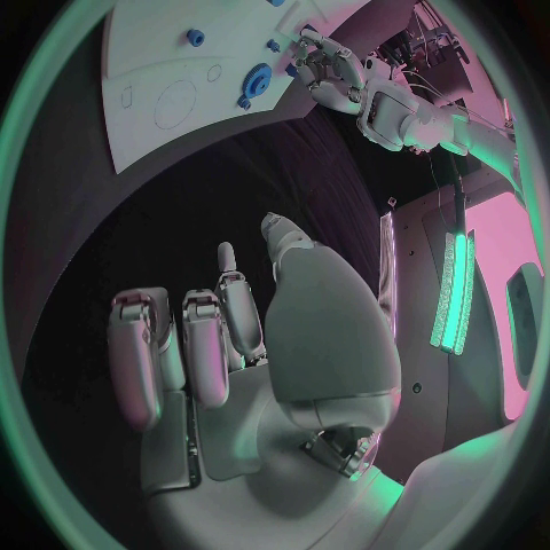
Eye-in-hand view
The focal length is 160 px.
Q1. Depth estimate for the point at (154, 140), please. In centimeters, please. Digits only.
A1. 14.8

